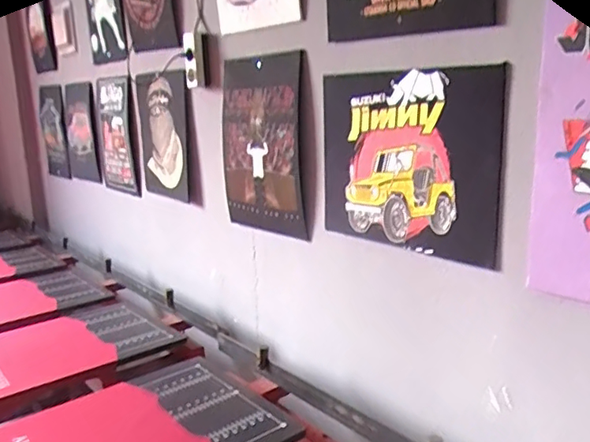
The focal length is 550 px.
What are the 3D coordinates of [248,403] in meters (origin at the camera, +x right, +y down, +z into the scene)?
(-0.094, 0.364, 1.096)

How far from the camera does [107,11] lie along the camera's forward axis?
5.892ft

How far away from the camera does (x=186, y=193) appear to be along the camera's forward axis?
5.094 ft

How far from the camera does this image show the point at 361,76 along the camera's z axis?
0.989 m

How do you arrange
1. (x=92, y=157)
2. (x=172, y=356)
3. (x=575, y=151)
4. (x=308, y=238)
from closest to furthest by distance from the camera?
(x=575, y=151) → (x=308, y=238) → (x=172, y=356) → (x=92, y=157)

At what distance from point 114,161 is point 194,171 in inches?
17.67

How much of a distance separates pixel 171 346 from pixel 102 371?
0.648 ft

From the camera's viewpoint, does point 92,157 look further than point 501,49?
Yes

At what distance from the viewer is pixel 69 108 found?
7.229 feet

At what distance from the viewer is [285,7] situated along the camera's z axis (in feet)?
3.723

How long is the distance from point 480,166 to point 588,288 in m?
0.230

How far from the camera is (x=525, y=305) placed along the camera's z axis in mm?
831

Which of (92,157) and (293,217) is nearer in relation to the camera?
(293,217)

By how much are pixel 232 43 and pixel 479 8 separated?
64.0 cm

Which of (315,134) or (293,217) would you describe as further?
(293,217)

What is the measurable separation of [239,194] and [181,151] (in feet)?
0.912

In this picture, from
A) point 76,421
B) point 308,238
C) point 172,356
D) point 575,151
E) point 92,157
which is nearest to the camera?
point 575,151

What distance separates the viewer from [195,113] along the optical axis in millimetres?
1440

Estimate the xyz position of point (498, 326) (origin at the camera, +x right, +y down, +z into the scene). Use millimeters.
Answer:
(325, 168, 879)

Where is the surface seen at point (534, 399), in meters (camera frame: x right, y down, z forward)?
(0.373, 0.278, 0.857)

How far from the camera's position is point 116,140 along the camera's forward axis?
1.849 metres

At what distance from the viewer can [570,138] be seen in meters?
0.728

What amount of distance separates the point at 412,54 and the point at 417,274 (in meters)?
0.383
